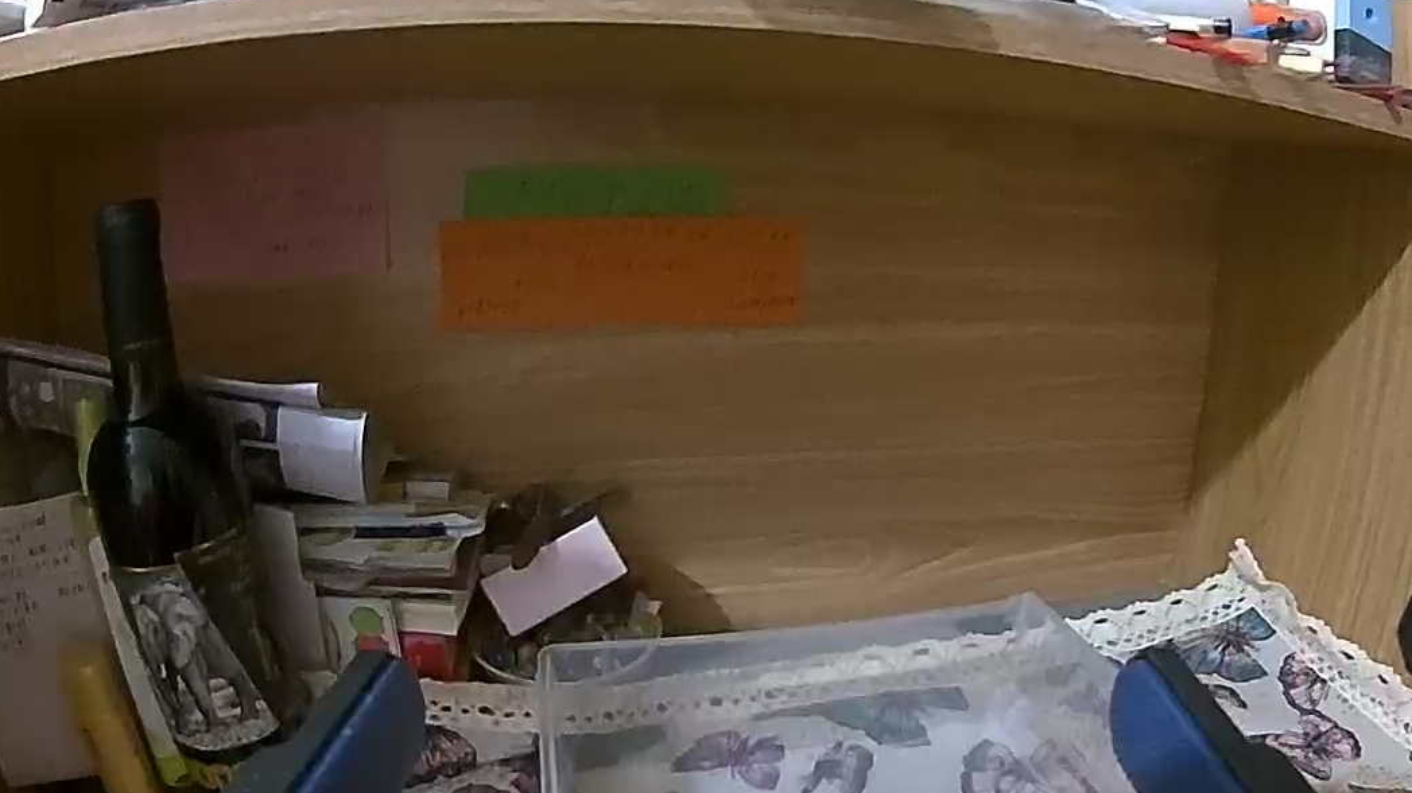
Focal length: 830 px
Of the pair the dark wine bottle and the orange note located at [539, 272], the one farther out is the orange note.
The orange note located at [539, 272] is approximately 6.1 centimeters in width.
The longest measurement of the orange note located at [539, 272] is around 20.6 centimeters.
